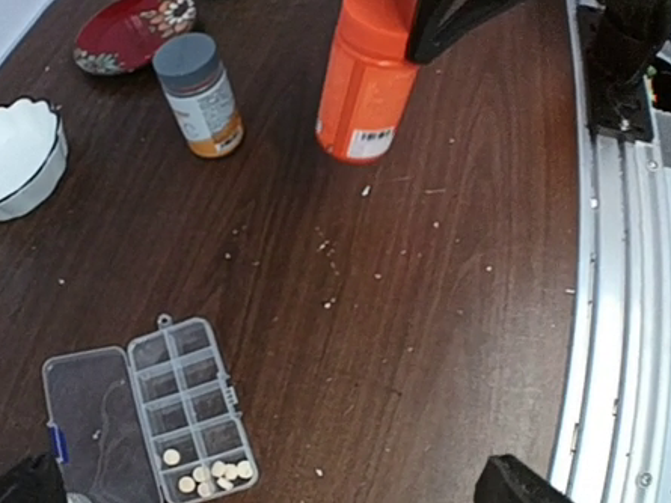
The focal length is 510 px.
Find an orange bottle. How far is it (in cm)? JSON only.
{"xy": [368, 85], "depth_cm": 28.5}
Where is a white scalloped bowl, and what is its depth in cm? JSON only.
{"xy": [9, 160], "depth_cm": 48.8}
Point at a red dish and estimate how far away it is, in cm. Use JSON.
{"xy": [127, 32], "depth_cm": 57.2}
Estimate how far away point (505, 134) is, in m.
0.418
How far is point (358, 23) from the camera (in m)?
0.254
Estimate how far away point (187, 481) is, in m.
0.320
